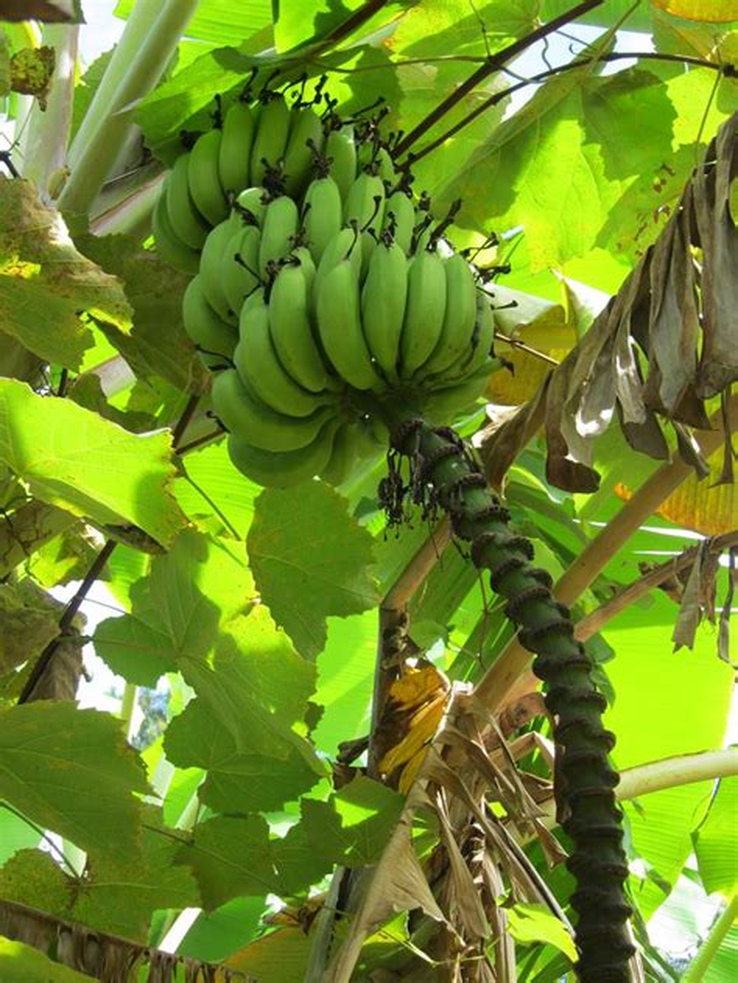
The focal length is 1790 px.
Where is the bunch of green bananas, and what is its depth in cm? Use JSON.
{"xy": [316, 290], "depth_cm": 174.6}
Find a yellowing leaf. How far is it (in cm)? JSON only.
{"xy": [414, 734], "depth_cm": 197.1}
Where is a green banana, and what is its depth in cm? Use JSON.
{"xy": [385, 305], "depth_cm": 172.2}
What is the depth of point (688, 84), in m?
2.305
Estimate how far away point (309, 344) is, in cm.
173.4
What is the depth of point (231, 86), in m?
1.994
